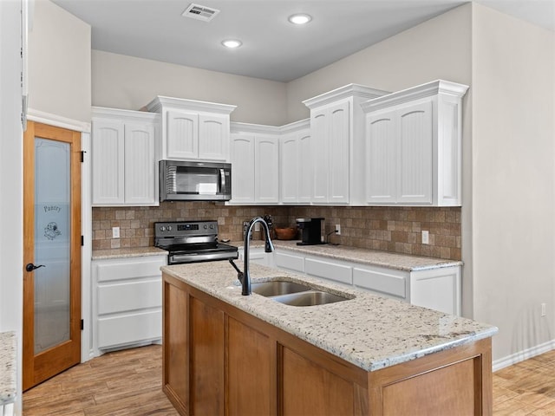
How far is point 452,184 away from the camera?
139 inches

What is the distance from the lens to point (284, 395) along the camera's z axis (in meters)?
1.74

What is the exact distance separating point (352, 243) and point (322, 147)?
1129 mm

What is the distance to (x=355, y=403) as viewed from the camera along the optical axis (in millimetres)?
1370

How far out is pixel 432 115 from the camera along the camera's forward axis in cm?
345

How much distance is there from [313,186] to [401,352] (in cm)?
342

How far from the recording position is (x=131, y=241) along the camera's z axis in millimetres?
4703

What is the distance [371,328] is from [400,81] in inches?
124

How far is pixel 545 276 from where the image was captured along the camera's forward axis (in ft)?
13.2

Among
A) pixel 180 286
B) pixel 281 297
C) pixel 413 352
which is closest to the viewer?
pixel 413 352

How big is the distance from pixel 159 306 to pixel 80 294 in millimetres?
757

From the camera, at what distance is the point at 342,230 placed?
4.96 meters

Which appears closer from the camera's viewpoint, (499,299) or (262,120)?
(499,299)

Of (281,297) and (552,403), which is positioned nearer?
(281,297)

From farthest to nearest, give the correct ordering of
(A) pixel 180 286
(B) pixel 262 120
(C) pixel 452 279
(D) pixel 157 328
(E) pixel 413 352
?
(B) pixel 262 120, (D) pixel 157 328, (C) pixel 452 279, (A) pixel 180 286, (E) pixel 413 352

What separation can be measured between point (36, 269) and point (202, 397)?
71.4 inches

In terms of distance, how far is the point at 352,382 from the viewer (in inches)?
54.6

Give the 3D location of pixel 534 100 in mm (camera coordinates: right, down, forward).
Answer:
(2331, -971, 3920)

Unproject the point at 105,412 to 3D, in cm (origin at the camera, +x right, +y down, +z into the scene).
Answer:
(-117, 139, 294)

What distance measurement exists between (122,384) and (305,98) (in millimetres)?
3857

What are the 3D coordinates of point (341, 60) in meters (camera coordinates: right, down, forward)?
(0.73, -1.69, 4.94)

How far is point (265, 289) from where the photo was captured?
2650 millimetres

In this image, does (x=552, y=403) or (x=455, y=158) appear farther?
(x=455, y=158)
